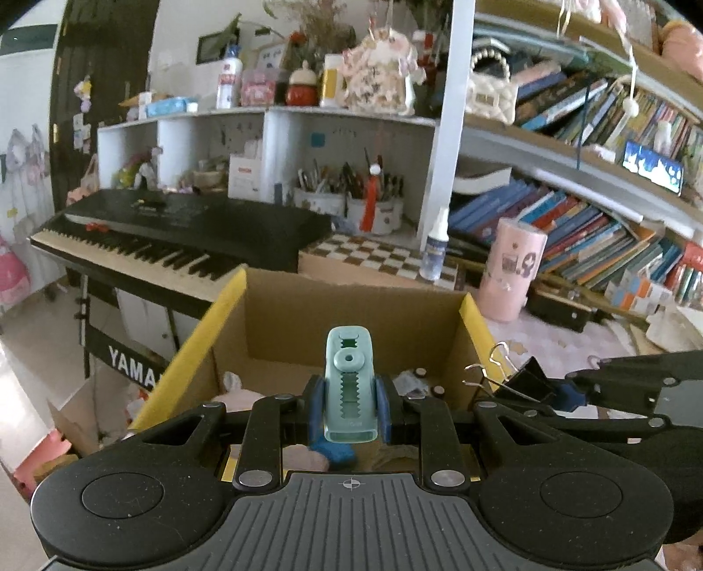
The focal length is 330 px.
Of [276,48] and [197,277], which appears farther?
[276,48]

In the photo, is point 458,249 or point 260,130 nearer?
point 458,249

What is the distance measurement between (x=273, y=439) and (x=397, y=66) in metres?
0.613

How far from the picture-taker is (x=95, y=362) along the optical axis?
955mm

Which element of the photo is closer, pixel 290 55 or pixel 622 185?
pixel 622 185

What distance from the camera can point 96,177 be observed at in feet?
3.791

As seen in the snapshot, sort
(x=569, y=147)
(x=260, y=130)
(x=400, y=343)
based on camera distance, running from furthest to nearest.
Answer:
(x=260, y=130), (x=569, y=147), (x=400, y=343)

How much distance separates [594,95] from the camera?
0.435 metres

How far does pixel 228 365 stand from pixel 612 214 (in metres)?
0.772

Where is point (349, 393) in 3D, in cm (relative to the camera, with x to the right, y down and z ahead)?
(-0.2, 3.8, 13.5)

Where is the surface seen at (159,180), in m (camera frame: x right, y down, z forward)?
(-0.590, -0.372, 0.819)

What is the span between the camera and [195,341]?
0.707ft

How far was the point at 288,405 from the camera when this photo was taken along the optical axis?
0.318ft

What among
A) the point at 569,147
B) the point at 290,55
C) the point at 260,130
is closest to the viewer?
the point at 569,147

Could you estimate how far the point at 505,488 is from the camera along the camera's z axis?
5.3 centimetres

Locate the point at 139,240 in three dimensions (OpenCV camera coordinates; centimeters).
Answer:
(-47.4, -13.7, 60.7)

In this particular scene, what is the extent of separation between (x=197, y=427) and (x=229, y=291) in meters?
0.222

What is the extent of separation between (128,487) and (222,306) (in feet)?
0.749

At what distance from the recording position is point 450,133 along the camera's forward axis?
513 mm

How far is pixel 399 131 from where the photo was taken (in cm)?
79.5

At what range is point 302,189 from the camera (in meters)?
0.795

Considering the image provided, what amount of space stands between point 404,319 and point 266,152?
585 millimetres

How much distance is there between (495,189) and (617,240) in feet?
1.054
